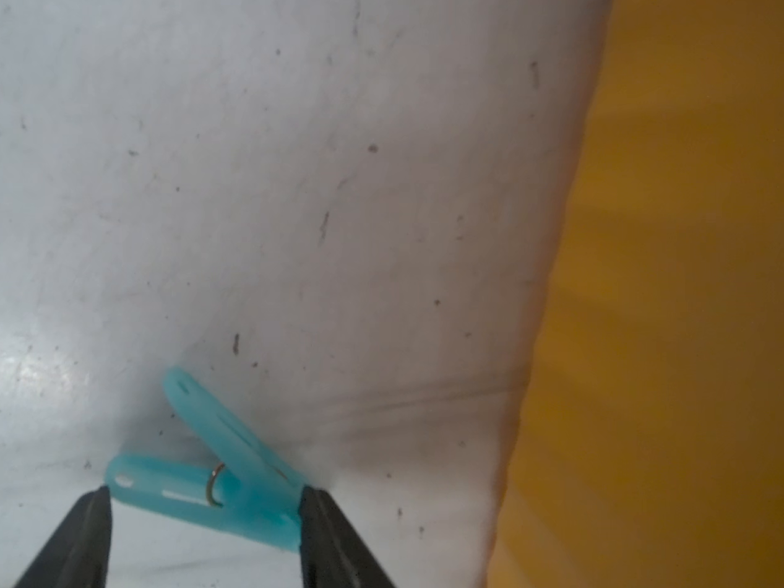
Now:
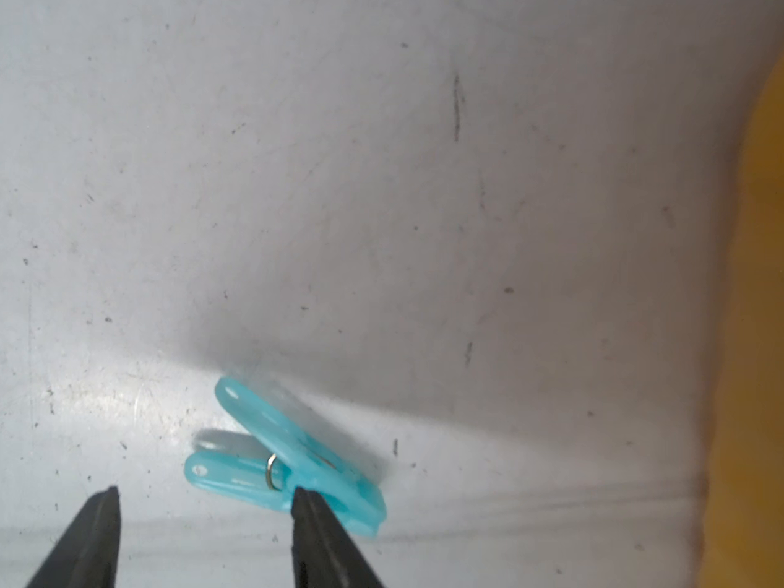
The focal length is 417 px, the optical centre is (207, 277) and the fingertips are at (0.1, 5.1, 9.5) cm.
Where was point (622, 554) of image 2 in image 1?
[444, 454]
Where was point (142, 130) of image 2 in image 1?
out of view
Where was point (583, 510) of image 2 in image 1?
[415, 409]
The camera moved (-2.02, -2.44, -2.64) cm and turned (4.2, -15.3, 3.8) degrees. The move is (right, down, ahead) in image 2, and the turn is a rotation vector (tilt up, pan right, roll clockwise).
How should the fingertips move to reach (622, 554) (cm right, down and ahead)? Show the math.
Match in image 1: (444, 454)
Lens distortion: small, but non-square pixels can throw off triangulation
Estimated depth ~ 11.1 cm
Right of the camera ~ 11.1 cm
Down from the camera ~ 6.9 cm
From the fingertips = (right, down, depth) - fingertips = (11.1, 6.9, 11.1) - (0.1, 5.1, 9.5) = (11.0, 1.8, 1.6) cm
Between the fingers? no
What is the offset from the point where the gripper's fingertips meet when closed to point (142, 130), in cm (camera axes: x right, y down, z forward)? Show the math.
Match in image 1: out of view, so can't triangulate
Estimated depth ~ 11.4 cm
Right of the camera ~ -1.8 cm
Down from the camera ~ -3.8 cm
From the fingertips = (right, down, depth) - fingertips = (-1.8, -3.8, 11.4) - (0.1, 5.1, 9.5) = (-1.9, -8.9, 1.9) cm
Between the fingers? no
